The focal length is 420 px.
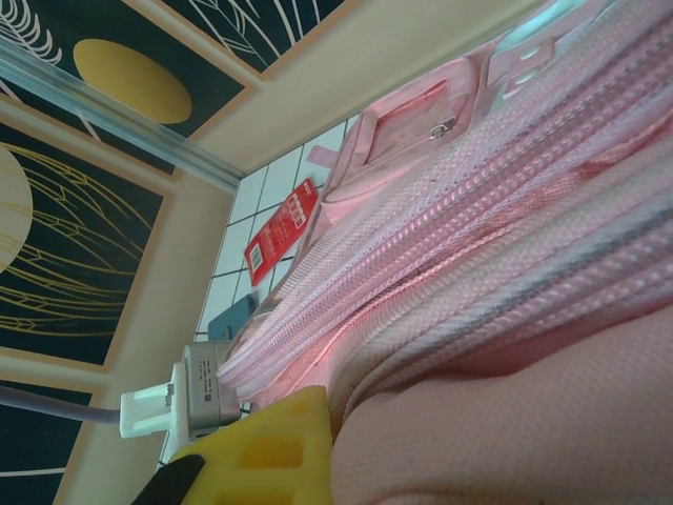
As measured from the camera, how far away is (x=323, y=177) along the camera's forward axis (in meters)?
0.57

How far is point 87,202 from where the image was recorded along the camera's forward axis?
670mm

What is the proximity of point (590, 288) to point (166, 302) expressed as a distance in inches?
28.95

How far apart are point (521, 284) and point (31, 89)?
31.30 inches

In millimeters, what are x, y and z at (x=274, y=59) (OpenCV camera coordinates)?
(-81, -262, 549)

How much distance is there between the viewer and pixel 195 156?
2.568ft

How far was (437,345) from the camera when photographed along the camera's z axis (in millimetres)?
86

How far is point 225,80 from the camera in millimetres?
603

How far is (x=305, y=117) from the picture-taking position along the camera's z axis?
2.111 feet

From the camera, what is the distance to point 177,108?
26.92 inches

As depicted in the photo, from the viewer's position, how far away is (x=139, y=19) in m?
0.53

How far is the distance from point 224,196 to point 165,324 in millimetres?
274

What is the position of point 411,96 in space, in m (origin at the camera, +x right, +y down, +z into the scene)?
(0.063, -0.134, 0.346)

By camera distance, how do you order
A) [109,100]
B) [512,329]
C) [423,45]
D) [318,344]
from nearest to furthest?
[512,329]
[318,344]
[423,45]
[109,100]

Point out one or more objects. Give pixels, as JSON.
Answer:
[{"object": "backpack", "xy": [505, 210]}]

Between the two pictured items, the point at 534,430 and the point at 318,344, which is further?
the point at 318,344

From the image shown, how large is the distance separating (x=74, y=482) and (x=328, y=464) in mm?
711

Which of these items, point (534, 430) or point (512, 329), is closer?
point (534, 430)
